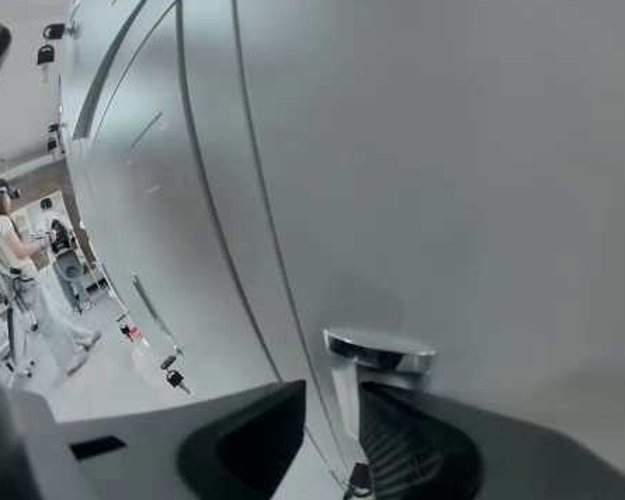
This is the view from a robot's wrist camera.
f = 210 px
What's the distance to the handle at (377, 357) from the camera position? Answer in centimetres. 9.0 centimetres
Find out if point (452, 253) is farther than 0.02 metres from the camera yes
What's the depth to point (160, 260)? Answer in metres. 0.154 metres
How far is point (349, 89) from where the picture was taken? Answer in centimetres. 4.6 centimetres
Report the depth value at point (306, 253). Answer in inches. 2.9 inches
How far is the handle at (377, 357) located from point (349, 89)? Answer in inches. 4.1 inches
